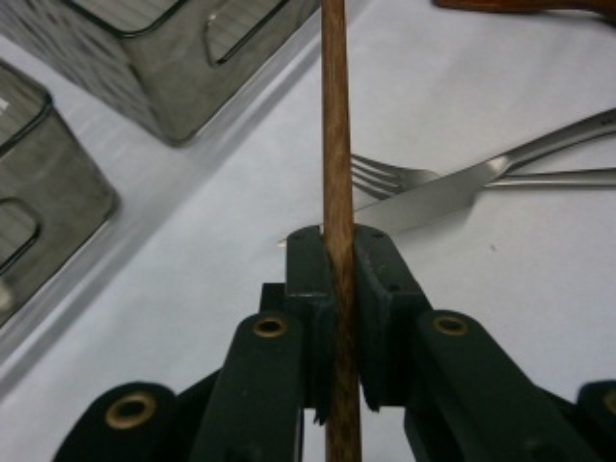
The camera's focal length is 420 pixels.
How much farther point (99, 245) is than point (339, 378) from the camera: 12 cm.
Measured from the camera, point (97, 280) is 19 cm away.
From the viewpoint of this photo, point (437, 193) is 21 cm away.
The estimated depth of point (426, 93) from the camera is 25 cm.
